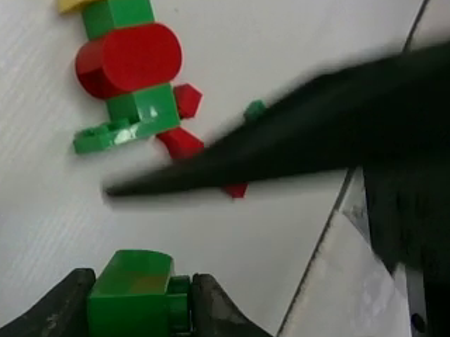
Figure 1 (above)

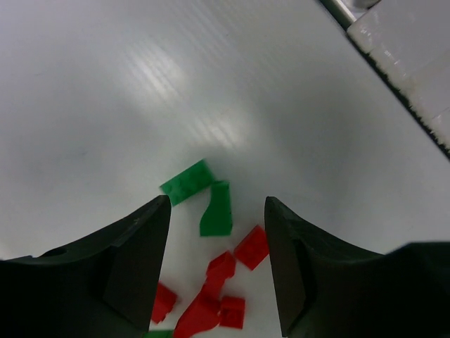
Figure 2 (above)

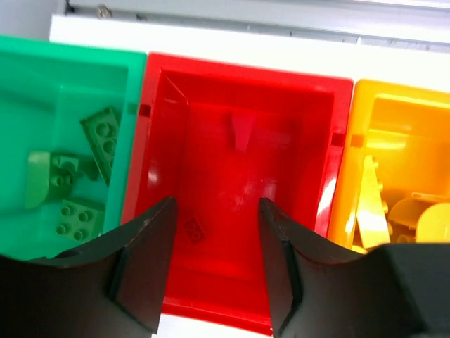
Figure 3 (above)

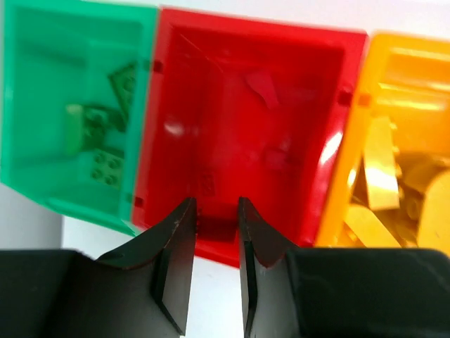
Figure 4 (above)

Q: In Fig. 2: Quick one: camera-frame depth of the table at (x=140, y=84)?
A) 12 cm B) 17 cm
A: B
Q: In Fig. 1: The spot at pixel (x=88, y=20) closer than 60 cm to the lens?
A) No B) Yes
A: B
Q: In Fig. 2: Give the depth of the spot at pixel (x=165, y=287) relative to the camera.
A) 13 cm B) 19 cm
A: B
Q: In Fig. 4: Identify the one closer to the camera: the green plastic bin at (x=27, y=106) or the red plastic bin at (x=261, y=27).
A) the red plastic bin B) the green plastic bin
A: A
